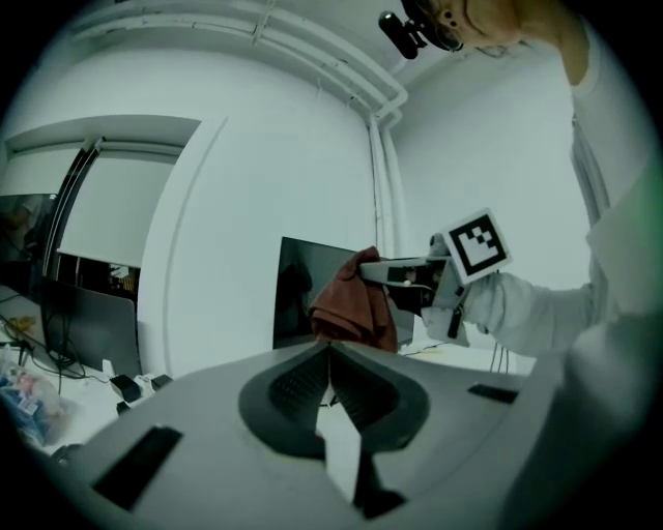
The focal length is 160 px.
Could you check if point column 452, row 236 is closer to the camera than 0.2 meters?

yes

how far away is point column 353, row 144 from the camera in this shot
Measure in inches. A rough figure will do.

Maybe 40 inches.

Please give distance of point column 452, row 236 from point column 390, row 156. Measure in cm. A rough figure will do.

Looks like 147 centimeters.

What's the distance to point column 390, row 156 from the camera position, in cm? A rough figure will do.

Close to 119 centimeters.

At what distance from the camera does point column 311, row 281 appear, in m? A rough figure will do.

Close to 0.41 meters.

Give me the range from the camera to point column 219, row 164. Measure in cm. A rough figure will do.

Approximately 50 centimeters.

